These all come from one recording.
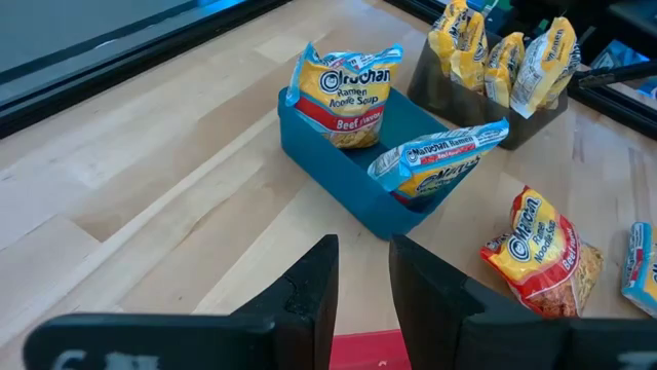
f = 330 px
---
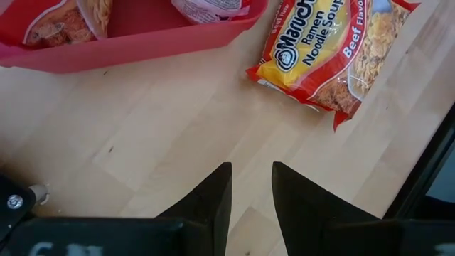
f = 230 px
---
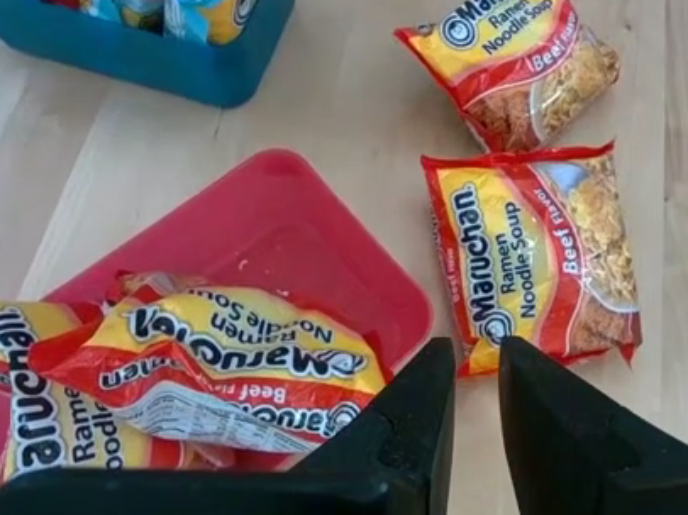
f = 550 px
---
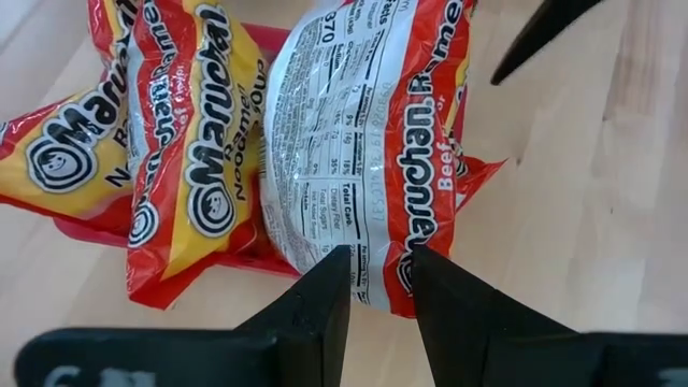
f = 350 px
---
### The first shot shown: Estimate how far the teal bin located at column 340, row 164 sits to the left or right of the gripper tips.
0.003 meters to the left

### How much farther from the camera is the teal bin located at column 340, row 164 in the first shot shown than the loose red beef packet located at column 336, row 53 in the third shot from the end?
0.113 meters

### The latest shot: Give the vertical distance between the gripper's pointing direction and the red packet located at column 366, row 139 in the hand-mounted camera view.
0.035 meters up

